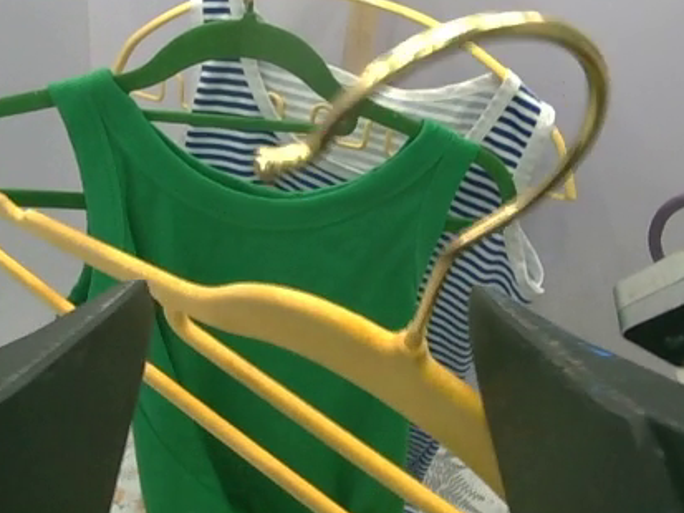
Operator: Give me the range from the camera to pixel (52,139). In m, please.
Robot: about 0.754 m
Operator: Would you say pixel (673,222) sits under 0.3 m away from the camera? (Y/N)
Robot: N
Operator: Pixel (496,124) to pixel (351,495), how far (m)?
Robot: about 0.347 m
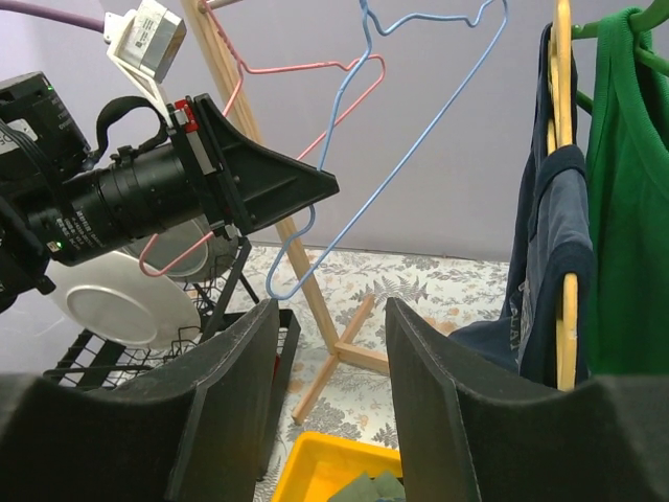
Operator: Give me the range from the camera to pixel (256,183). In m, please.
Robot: about 0.295 m
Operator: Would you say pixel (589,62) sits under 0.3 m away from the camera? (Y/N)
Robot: N
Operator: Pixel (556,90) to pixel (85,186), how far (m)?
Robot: about 0.299 m
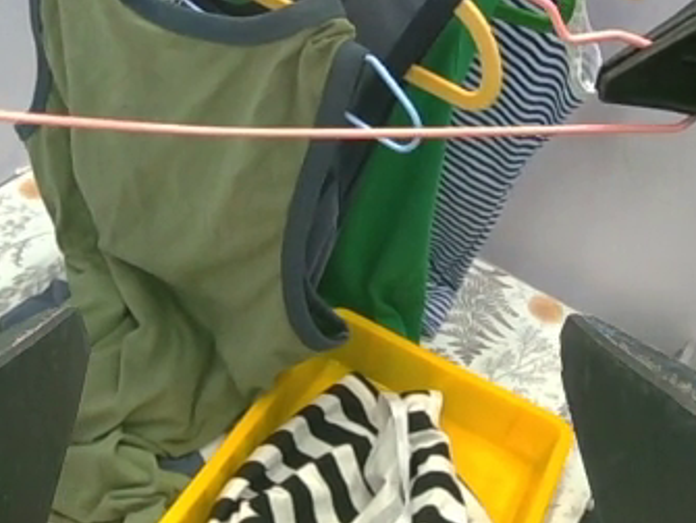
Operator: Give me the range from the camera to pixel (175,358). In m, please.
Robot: about 0.682 m
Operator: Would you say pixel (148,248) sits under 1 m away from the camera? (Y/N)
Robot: Y
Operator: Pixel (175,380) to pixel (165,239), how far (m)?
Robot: about 0.123 m
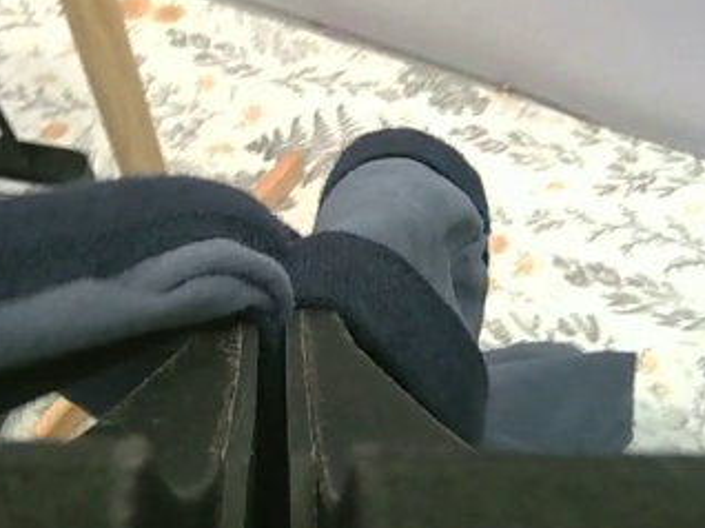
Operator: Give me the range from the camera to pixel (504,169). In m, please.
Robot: about 0.664 m
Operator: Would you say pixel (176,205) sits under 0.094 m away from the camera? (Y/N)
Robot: N
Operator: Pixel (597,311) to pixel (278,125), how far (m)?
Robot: about 0.283 m
